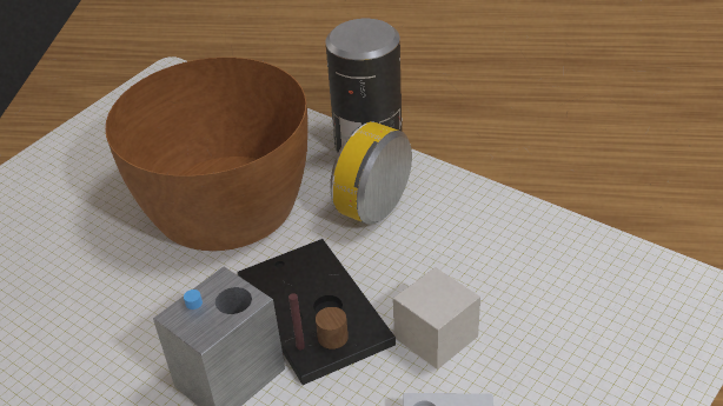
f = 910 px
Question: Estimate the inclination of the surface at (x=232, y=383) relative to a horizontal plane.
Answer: 90 degrees

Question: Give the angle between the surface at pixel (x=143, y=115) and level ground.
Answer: 83 degrees

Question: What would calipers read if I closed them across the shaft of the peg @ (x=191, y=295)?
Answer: 0.012 m

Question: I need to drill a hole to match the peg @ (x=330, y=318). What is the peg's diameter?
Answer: 0.024 m

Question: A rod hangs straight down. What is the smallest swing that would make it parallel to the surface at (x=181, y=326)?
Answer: 90 degrees

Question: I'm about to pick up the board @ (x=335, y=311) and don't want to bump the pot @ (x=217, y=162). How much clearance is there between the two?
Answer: 0.030 m

